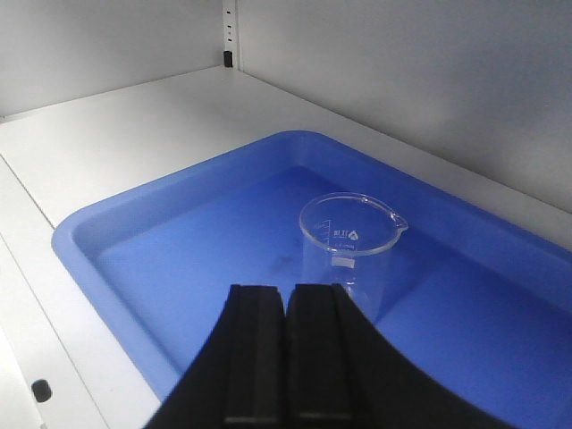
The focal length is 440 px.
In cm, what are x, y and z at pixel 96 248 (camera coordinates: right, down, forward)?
(-14.9, 3.8, 35.0)

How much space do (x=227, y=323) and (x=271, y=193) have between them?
337 millimetres

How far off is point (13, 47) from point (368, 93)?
0.41 meters

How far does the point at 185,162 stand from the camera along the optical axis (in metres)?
0.49

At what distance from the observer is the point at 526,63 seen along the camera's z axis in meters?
0.39

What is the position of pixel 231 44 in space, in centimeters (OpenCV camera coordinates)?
(-8.4, -24.7, 70.0)

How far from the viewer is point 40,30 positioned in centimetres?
51.1

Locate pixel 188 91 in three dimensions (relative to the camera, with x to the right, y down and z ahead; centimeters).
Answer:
(-14.6, -16.4, 66.7)

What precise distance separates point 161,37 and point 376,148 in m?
0.33

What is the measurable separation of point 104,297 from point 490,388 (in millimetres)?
244

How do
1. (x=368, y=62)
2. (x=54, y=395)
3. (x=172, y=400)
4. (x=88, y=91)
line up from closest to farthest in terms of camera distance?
1. (x=172, y=400)
2. (x=54, y=395)
3. (x=368, y=62)
4. (x=88, y=91)

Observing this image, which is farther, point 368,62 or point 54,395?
point 368,62

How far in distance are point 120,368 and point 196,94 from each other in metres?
0.47

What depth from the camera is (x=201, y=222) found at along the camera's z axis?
38.5 centimetres

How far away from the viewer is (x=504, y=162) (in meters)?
0.44

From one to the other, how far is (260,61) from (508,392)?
54.7 cm

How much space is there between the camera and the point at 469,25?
16.26 inches

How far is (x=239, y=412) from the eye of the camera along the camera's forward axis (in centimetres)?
6.7

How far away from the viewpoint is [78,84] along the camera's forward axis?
57.0 centimetres

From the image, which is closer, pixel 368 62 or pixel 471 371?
pixel 471 371

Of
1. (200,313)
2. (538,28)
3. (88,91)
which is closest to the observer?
(200,313)

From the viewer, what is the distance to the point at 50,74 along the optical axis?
54.4 cm

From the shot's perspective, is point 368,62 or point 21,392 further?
point 368,62
